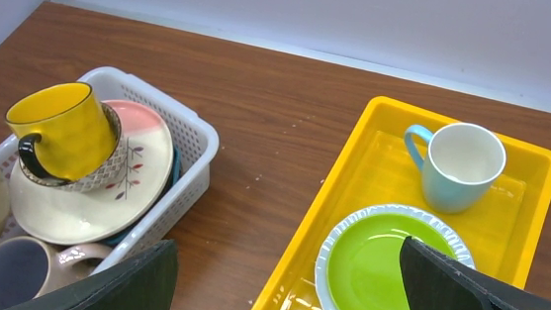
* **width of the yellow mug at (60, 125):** 0.089 meters.
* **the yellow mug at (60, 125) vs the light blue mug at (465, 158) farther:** The light blue mug.
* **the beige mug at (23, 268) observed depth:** 0.417 meters.
